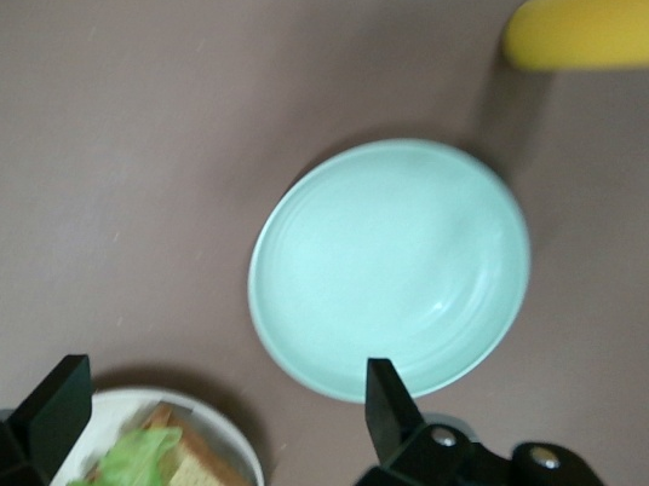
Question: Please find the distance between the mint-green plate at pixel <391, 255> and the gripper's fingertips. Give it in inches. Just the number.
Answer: 8.3

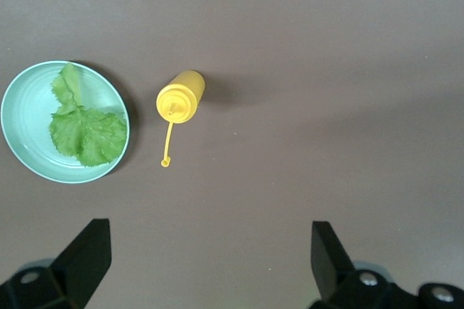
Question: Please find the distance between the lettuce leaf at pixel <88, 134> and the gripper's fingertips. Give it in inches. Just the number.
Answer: 17.3

